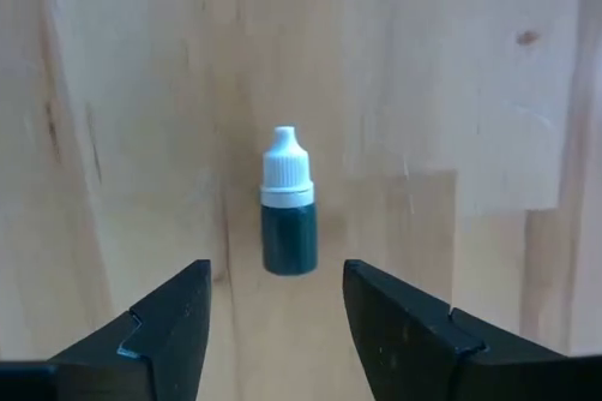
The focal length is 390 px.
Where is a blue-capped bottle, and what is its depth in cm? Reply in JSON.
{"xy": [289, 215], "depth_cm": 12.4}
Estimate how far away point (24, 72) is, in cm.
12.1
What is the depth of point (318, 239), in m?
0.146
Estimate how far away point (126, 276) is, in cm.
14.1
